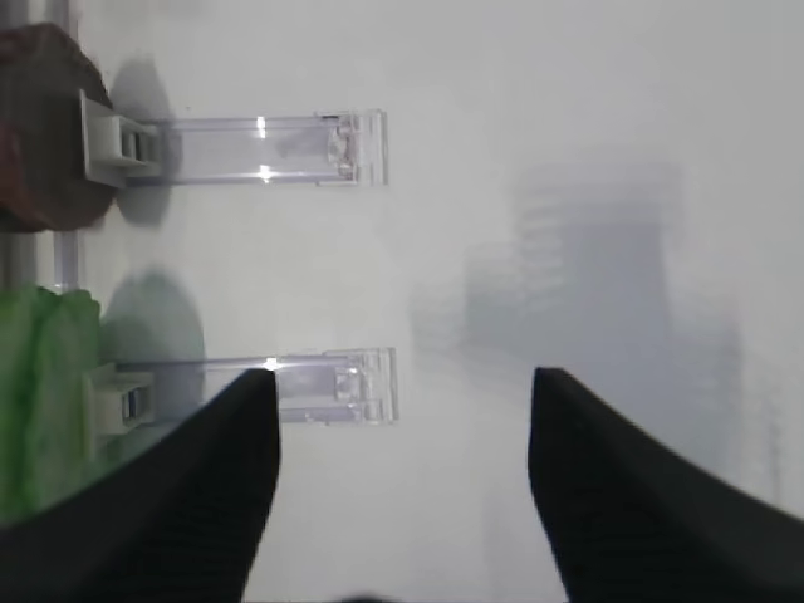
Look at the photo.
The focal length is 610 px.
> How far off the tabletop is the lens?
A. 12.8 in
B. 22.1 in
A.
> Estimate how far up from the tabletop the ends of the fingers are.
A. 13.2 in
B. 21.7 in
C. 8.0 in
C.
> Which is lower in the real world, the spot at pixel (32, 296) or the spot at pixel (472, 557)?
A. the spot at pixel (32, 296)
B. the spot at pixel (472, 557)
B.
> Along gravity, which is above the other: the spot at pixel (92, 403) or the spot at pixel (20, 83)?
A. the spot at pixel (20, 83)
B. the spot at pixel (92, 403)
A.
